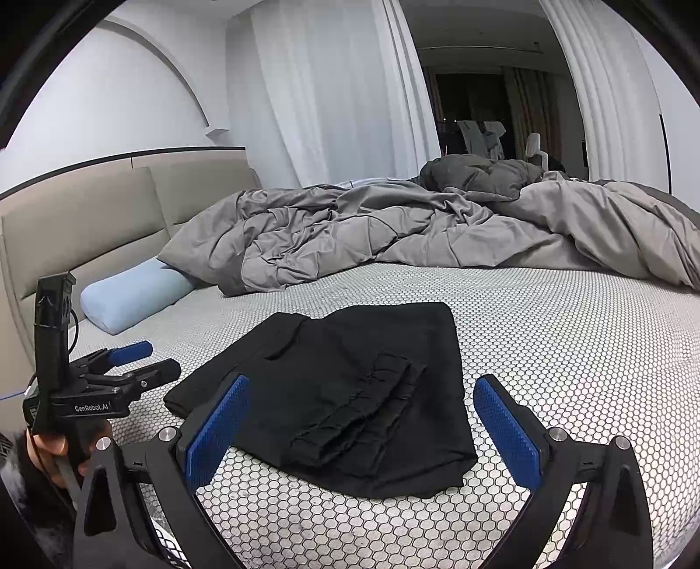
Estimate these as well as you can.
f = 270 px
point x=384, y=138 or point x=240, y=221 in front ... point x=240, y=221
point x=245, y=504 distance from viewpoint ... 163 mm
point x=330, y=148 camera distance ... 1744 mm
point x=293, y=225 camera range ... 902 mm
